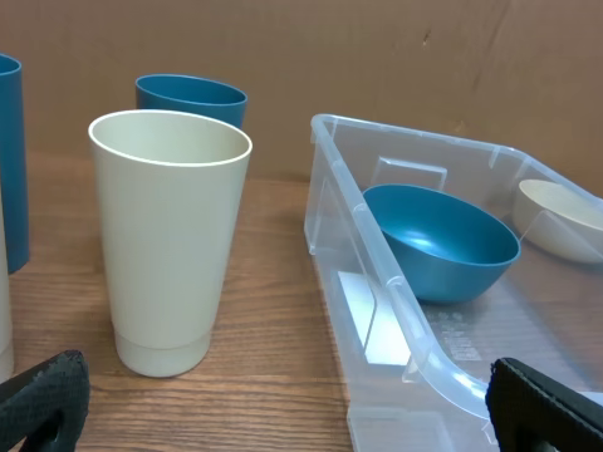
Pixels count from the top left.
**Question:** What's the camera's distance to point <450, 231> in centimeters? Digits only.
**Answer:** 47.7

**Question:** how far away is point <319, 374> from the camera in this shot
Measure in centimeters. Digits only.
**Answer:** 31.5

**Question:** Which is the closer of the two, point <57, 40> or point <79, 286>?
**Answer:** point <79, 286>

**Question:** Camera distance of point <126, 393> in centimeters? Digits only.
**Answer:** 26.6

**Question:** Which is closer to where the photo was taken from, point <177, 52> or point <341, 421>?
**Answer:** point <341, 421>

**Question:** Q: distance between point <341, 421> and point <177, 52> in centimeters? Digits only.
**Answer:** 46.3

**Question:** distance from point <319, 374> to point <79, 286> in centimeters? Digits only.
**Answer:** 21.5

